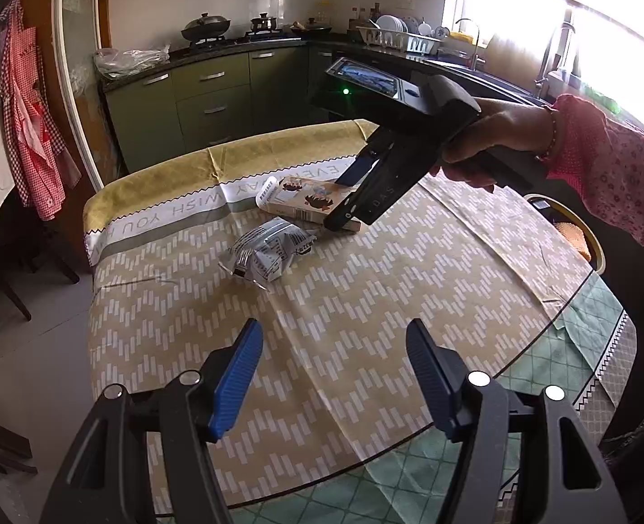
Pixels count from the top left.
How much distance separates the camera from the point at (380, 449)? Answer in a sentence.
Its depth is about 15.3 cm.
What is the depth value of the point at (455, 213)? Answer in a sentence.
The depth is 31.6 cm.
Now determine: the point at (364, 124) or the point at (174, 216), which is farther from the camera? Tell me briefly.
The point at (364, 124), I'd say.
